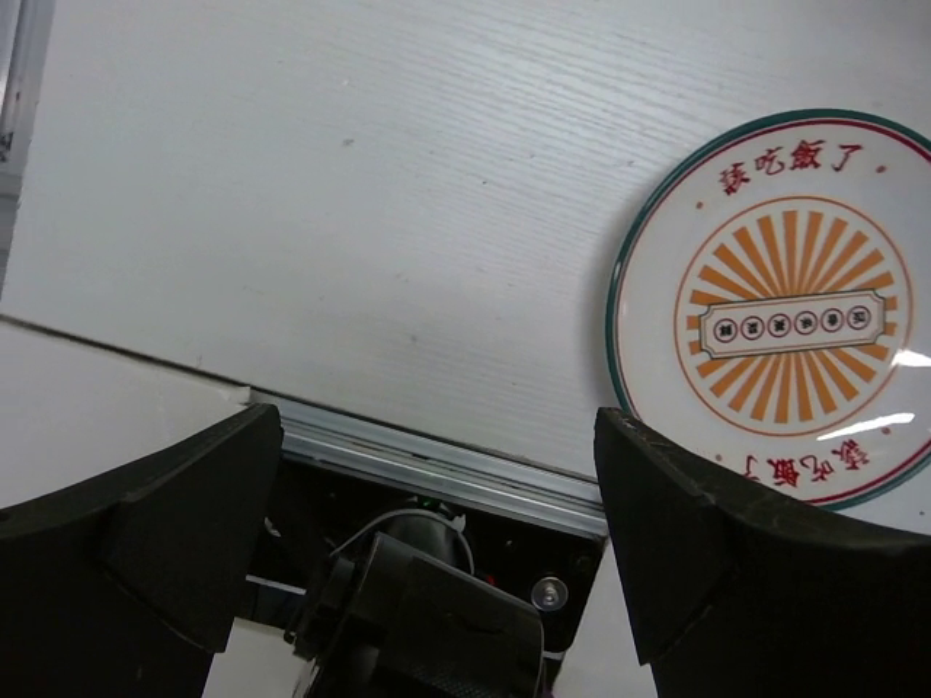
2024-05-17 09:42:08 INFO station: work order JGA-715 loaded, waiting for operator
**Current distance from fingertips to the sunburst plate at (x=778, y=313)? Answer in mm.**
231 mm

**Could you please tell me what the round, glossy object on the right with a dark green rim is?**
It is a plate.

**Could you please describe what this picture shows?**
A decorated plate with red Chinese characters and an orange sunburst design sits on a white wood-grain surface, with black gripper fingers and some dark equipment at the bottom of the view.

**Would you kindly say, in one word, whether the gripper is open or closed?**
Open

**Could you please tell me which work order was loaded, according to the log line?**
Work order JGA-715

